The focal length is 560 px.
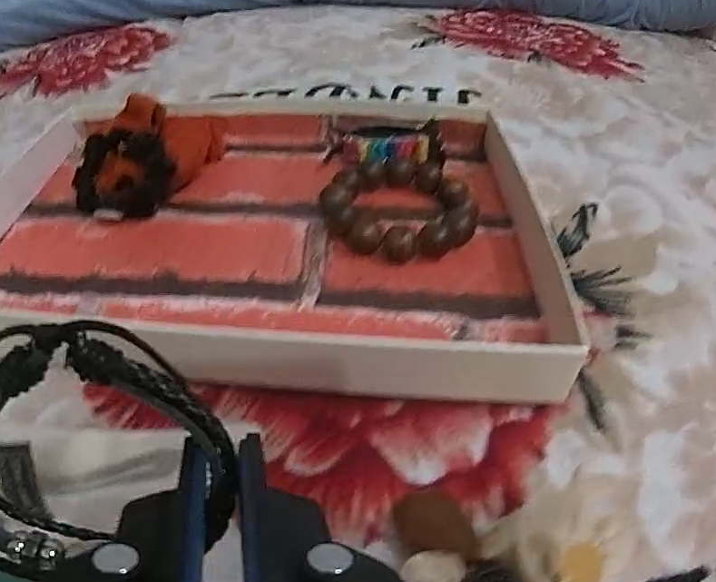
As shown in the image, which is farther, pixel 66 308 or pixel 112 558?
pixel 66 308

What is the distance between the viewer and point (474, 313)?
27.2 centimetres

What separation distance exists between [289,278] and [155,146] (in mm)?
119

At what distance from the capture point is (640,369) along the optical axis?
254 mm

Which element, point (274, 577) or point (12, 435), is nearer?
point (274, 577)

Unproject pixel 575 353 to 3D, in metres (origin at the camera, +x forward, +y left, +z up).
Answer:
(0.212, -0.088, -0.024)

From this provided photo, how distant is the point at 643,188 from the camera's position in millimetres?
369

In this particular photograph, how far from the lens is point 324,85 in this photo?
1.573ft

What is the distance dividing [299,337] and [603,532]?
14.5cm

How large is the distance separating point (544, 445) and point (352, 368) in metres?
0.090

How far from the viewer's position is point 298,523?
0.279 feet

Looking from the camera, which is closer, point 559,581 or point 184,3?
point 559,581

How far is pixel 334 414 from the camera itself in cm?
22.9

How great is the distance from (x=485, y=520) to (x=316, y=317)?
0.123 metres

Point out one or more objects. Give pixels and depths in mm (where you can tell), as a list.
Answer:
- black cord bracelet (45, 436)
- bead bracelet (399, 212)
- tray (245, 343): 212 mm

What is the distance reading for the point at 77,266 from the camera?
287 millimetres

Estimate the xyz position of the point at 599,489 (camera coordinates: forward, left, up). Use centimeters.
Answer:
(20.6, -10.4, -7.8)

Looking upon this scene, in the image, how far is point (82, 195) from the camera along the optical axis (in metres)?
0.317
